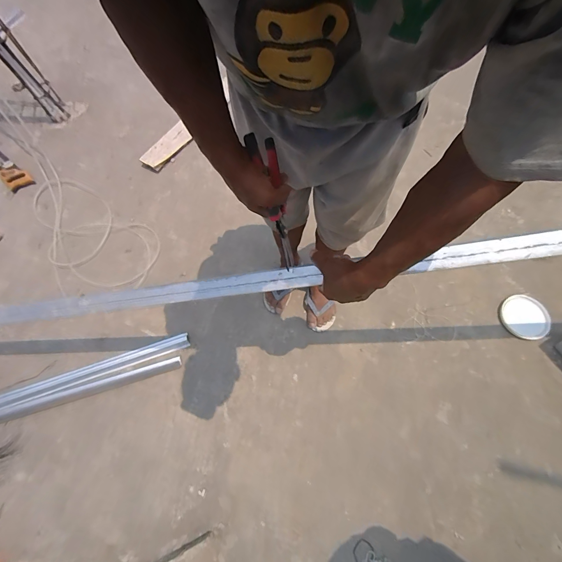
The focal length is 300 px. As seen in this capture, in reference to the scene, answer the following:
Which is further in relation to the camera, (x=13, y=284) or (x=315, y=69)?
(x=13, y=284)

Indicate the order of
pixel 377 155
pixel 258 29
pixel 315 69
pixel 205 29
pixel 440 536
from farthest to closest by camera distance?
pixel 440 536
pixel 377 155
pixel 205 29
pixel 315 69
pixel 258 29

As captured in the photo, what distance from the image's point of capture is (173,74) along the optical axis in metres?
0.32

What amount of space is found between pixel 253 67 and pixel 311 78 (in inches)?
2.06

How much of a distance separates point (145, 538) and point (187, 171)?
130.4 cm

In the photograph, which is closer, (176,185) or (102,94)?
(176,185)

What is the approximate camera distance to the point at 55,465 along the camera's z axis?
965 millimetres

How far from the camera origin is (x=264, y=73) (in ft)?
0.88

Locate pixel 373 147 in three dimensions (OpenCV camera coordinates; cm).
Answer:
(15.5, -22.3, 49.8)

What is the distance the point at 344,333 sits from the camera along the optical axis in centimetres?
106.8

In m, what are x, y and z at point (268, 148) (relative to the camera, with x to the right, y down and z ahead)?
(-0.019, -0.216, 0.491)

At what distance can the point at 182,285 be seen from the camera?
0.59m

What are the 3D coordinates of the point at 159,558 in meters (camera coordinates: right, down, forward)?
(-0.329, 0.753, 0.855)

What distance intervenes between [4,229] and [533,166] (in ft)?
5.67

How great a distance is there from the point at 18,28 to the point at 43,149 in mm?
1070

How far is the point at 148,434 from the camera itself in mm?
970

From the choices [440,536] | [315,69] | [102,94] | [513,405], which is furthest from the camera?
[102,94]

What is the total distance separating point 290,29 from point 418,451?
1.05 metres

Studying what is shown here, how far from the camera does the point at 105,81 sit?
1638mm

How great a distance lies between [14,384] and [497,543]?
60.60 inches

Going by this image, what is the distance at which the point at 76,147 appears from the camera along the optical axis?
1.46m

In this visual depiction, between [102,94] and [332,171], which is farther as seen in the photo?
[102,94]

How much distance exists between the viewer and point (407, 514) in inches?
33.79
